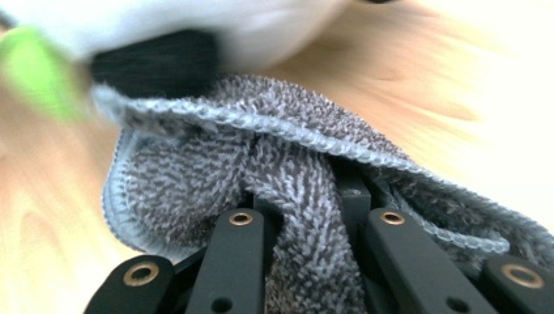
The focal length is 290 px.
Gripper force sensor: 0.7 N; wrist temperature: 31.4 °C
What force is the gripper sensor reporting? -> The gripper force sensor reads 0.7 N.
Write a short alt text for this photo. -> A robot gripper over a wooden surface, with fuzzy material between its fingers and a blurry black and white object behind.
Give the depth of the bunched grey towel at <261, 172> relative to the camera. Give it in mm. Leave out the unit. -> 80
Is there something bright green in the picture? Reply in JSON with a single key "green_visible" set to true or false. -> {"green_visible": true}
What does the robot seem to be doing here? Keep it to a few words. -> Gripping a grey cloth
